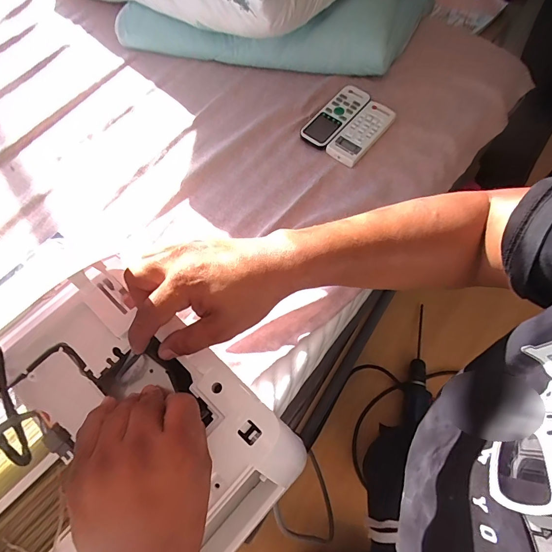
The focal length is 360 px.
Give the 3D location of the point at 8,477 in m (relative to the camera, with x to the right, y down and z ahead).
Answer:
(-0.242, 0.182, 0.316)

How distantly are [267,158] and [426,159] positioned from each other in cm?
26.9

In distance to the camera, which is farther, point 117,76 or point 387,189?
point 117,76

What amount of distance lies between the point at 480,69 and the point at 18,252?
905mm

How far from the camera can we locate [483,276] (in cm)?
37.3

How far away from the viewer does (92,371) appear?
324 mm

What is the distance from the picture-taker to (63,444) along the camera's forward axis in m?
0.247

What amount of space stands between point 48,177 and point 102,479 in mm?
577

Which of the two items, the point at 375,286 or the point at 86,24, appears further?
the point at 86,24

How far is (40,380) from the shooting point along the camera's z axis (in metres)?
0.310

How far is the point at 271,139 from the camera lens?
0.637m

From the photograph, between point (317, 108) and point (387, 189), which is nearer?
point (387, 189)

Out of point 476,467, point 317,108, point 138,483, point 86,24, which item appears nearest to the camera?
point 138,483

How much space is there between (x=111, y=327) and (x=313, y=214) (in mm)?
350

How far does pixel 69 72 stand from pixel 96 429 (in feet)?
2.473

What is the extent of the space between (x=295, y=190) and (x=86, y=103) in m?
0.437

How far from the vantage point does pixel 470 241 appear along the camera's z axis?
1.137ft

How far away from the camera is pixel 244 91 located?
66.8 centimetres

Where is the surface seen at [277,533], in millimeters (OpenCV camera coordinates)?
(3, 635, 865)

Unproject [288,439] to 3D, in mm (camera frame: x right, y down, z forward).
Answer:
(12, 156, 339)

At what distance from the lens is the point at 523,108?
0.813 metres

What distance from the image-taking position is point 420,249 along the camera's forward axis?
347mm

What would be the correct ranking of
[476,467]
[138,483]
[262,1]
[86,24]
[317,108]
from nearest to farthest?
[138,483] < [476,467] < [262,1] < [317,108] < [86,24]
